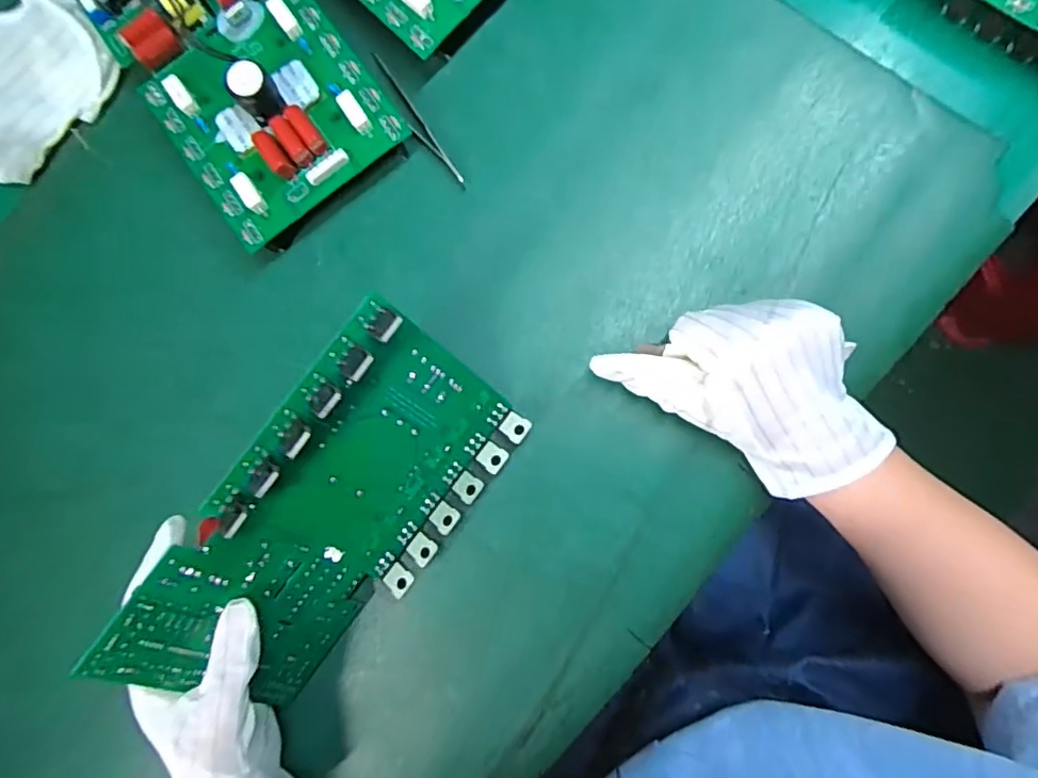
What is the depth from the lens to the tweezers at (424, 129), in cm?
40.0
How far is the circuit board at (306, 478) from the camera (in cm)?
33.2
